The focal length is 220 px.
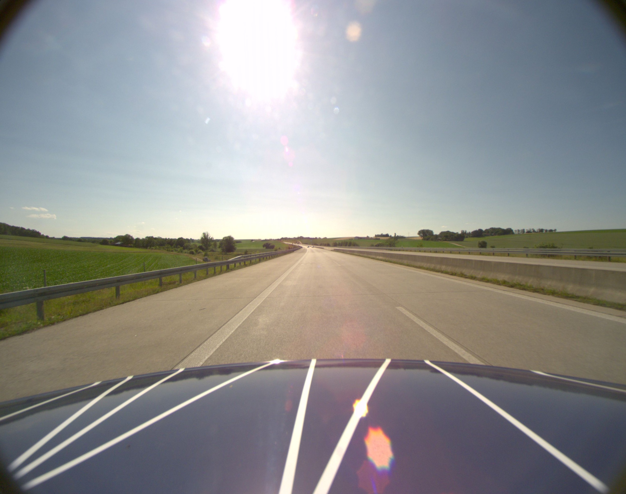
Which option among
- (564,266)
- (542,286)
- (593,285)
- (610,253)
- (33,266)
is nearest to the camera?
(593,285)

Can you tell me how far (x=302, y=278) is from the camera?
37.4 ft

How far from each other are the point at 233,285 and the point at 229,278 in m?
2.91

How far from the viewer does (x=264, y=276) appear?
12.7m

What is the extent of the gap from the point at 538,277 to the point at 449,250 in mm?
30733

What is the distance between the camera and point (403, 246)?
5161 cm

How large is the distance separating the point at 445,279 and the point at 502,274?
2.26 meters

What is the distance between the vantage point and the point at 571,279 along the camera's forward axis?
19.1 feet

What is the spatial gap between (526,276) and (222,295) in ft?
33.4

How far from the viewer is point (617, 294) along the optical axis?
16.0 feet

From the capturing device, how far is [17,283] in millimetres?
38252

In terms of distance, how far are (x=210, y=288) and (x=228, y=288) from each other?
32.5 inches

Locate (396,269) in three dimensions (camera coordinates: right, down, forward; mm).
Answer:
(5305, 1301, 14191)

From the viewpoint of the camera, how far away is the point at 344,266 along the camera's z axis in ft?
56.1

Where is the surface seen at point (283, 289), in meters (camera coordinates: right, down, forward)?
(-1.22, 1.59, 8.64)

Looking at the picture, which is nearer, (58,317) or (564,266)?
(58,317)

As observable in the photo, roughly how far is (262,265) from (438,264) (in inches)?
568

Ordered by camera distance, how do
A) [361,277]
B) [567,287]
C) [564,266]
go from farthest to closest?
[564,266], [361,277], [567,287]

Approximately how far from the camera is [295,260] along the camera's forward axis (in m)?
25.5

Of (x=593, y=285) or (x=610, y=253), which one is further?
(x=610, y=253)

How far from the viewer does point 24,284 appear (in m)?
37.1

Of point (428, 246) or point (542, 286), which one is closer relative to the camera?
point (542, 286)

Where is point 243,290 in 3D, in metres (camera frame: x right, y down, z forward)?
(-2.85, 1.63, 8.82)
